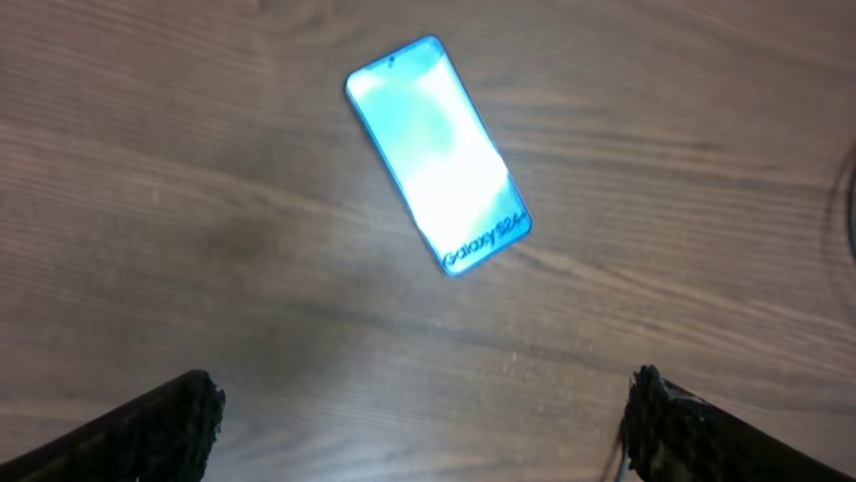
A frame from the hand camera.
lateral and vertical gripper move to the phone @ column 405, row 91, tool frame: 1.6 cm left and 3.3 cm up
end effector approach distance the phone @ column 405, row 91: 24.1 cm
